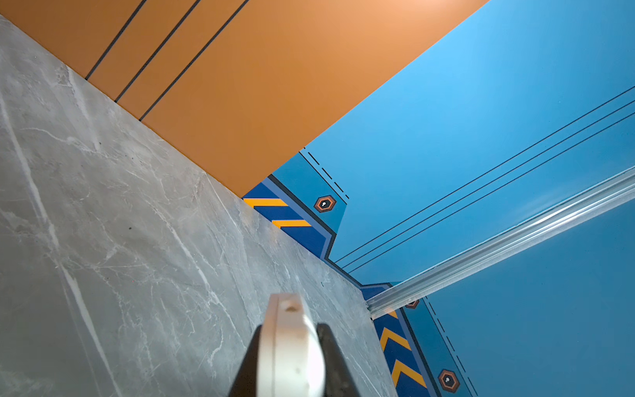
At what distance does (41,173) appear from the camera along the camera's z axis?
0.21m

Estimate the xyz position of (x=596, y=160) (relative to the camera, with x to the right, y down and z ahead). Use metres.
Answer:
(0.605, -0.080, 0.633)

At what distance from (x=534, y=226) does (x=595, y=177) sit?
0.16 meters

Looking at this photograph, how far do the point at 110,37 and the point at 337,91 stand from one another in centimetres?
30.0

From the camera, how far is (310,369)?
66 millimetres

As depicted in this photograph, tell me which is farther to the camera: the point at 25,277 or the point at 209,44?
the point at 209,44

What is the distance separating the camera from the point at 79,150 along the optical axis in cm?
25.5

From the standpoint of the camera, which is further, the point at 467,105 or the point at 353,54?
the point at 467,105

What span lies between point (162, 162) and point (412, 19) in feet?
1.27

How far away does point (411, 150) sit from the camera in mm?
506

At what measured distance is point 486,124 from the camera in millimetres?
504

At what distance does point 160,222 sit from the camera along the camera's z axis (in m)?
0.30

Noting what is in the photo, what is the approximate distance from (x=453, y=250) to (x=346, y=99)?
0.56 metres

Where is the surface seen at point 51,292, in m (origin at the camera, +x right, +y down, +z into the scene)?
(-0.203, 0.068, 0.183)

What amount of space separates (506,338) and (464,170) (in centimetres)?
40.6

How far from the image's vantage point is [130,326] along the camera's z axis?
0.22m

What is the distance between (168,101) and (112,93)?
69 millimetres

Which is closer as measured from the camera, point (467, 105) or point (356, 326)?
point (467, 105)

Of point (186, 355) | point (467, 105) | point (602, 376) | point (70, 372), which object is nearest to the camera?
point (70, 372)

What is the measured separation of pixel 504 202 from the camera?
667 mm

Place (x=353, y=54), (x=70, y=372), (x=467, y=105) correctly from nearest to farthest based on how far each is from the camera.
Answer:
(x=70, y=372)
(x=353, y=54)
(x=467, y=105)

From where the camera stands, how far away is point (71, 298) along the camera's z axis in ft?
0.63

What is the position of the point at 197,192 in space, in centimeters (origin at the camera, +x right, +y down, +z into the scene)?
(-18.7, -0.8, 38.8)
